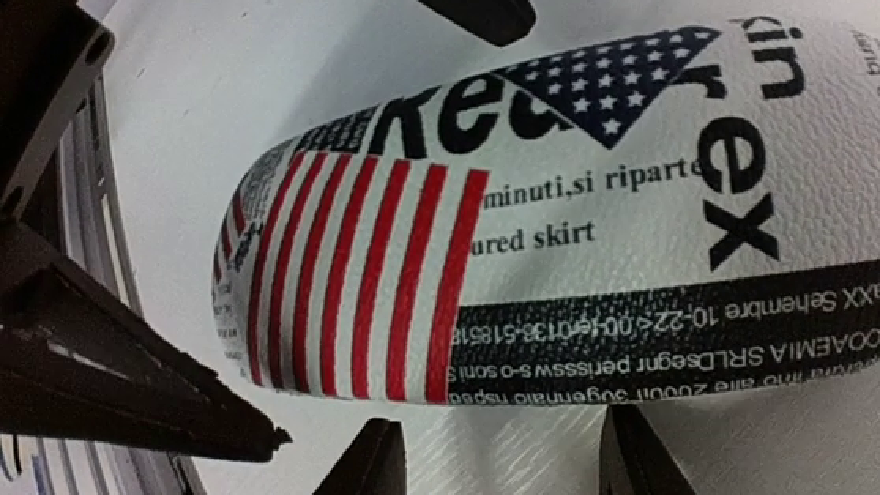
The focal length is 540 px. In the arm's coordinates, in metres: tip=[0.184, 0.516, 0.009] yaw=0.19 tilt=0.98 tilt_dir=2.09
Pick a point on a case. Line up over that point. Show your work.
Case: pixel (600, 215)
Where the gripper would land: (521, 440)
Gap right in the image ~ 0.030 m
Gap up in the image ~ 0.034 m
Image right, in the arm's axes = (cos(yaw), sin(yaw)) = (cos(0.19), sin(0.19)) = (0.982, 0.189)
Image up, in the arm's axes = (-sin(yaw), cos(yaw)) = (-0.189, 0.982)
Move = gap right * image right + gap up * image up = 0.030 * (0.982, 0.189) + 0.034 * (-0.189, 0.982) = (0.023, 0.039) m
Target = tip + move = (0.184, 0.516) + (0.023, 0.039) = (0.207, 0.555) m
Distance to move = sqrt(0.023**2 + 0.039**2) = 0.045 m
Lined up already (within 0.02 m)? 0.045 >= 0.02, so no
